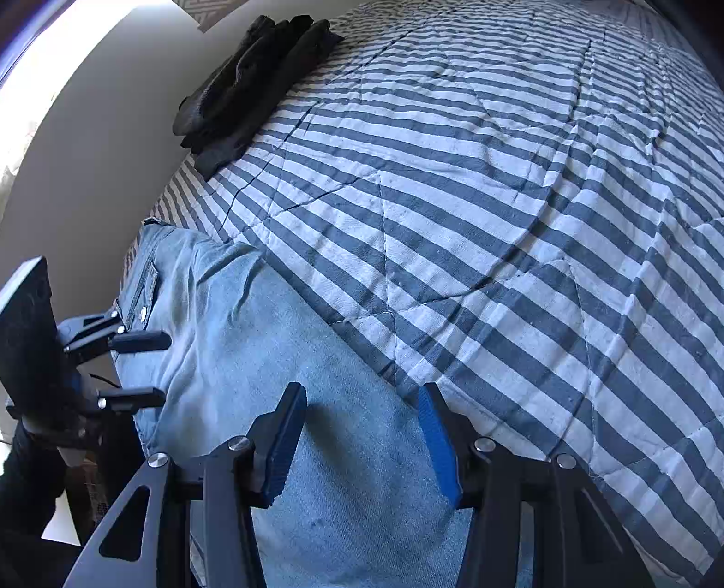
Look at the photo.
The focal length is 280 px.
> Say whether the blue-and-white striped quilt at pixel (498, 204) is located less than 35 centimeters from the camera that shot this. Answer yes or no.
yes
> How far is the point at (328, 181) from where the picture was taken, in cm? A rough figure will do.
around 21 centimeters
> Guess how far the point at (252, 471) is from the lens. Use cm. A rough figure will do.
around 6 centimeters
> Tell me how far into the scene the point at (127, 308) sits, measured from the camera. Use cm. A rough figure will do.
around 31 centimeters
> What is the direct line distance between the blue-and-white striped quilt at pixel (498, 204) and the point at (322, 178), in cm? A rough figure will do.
around 14 centimeters
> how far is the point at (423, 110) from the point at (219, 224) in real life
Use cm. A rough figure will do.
around 24 centimeters
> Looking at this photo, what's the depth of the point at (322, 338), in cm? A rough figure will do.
around 14 centimeters
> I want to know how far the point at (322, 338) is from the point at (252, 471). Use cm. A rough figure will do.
around 8 centimeters
